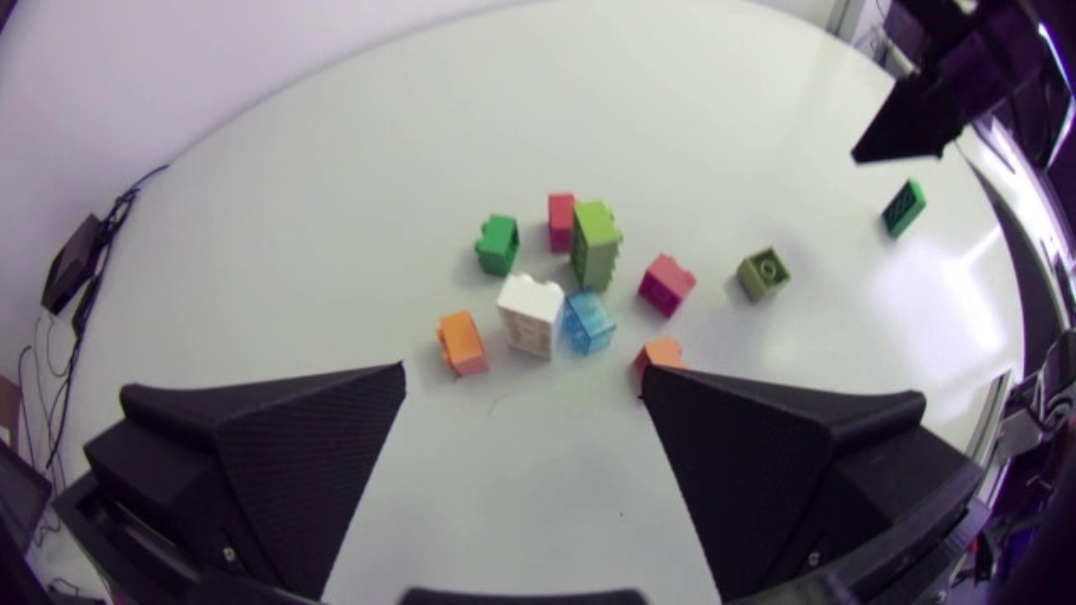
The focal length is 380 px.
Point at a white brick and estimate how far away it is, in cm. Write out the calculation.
Pixel: (530, 315)
Edge pixels: (496, 305), (559, 323)
Size in the image = √((559 - 496)² + (323 - 305)²) = 66 px
Actual size ≈ 3.4 cm
Depth = focal length · actual size / size in the image = 380 · 3.4 / 66 = 19.6 cm
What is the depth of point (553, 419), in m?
0.227
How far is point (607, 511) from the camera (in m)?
0.194
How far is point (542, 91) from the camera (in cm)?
38.9
